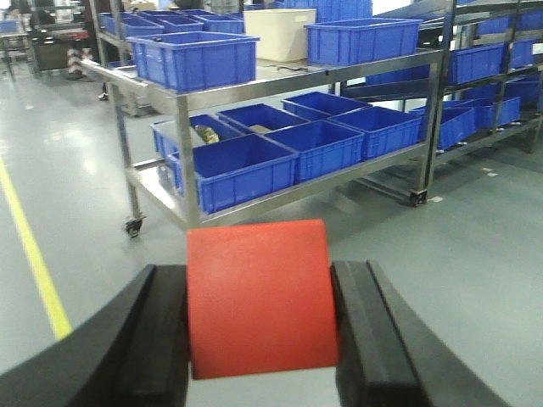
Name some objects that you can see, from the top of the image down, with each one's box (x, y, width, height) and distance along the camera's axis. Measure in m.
beige plastic crate: [244, 9, 72, 53]; 1.952 m
blue plastic crate: [306, 19, 114, 46]; 1.767 m
blue plastic crate: [127, 32, 131, 60]; 1.366 m
blue plastic crate: [510, 39, 26, 30]; 2.731 m
blue plastic crate: [448, 43, 56, 41]; 2.239 m
metal shelf cart: [84, 50, 358, 186]; 2.240 m
blue plastic crate: [282, 92, 90, 28]; 2.729 m
blue plastic crate: [458, 98, 63, 30]; 2.735 m
blue plastic crate: [217, 103, 91, 31]; 2.390 m
blue plastic crate: [330, 107, 92, 52]; 2.076 m
blue plastic crate: [265, 120, 99, 63]; 1.847 m
blue plastic crate: [169, 135, 128, 79]; 1.588 m

